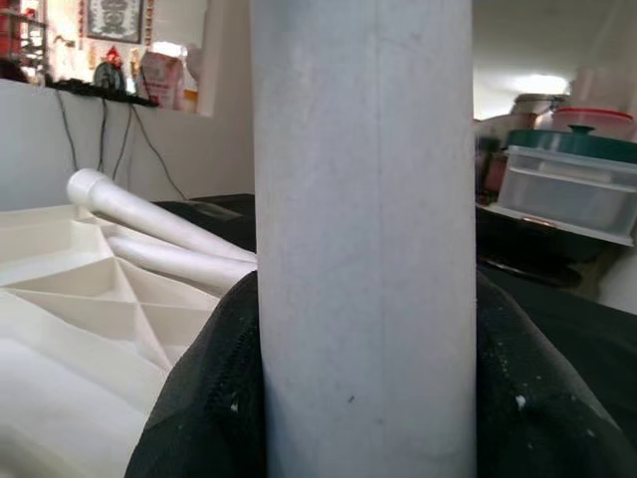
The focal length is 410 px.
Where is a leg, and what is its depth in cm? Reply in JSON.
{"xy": [362, 240], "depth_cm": 5.9}
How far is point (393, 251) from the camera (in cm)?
5.9
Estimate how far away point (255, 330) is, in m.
0.070
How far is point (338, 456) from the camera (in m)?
0.061
